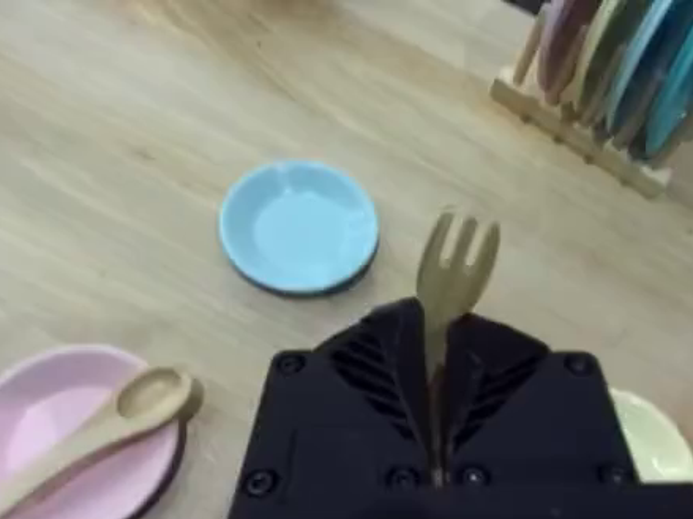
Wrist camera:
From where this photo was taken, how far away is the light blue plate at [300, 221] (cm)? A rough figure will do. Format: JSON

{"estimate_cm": 30}

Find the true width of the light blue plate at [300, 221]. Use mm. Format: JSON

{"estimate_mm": 78}

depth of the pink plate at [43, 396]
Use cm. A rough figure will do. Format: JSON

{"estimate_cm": 24}

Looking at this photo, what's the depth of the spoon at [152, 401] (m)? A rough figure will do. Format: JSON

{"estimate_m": 0.23}

